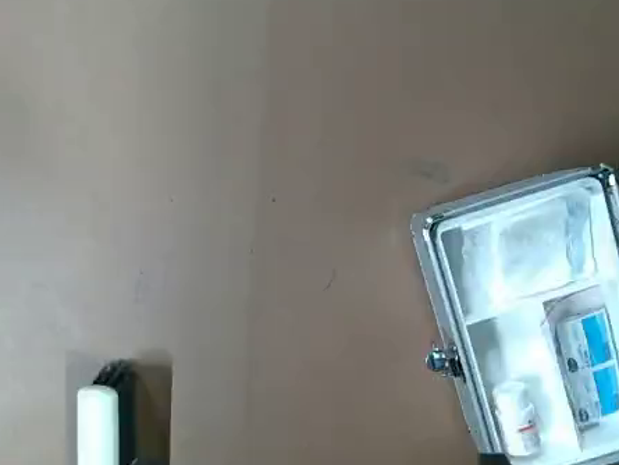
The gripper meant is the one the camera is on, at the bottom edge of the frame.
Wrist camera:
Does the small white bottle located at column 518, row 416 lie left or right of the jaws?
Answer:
Right.
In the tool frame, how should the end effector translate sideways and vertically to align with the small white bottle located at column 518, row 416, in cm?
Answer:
14.7 cm to the right, then 10.6 cm down.
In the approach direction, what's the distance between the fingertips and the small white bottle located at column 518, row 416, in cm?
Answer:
29.8 cm.
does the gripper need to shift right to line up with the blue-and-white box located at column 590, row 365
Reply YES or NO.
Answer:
YES.
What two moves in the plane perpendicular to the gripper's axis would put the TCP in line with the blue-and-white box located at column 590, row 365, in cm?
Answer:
21.5 cm to the right, then 6.6 cm down.
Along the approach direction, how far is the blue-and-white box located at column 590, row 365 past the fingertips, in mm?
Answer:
316 mm.
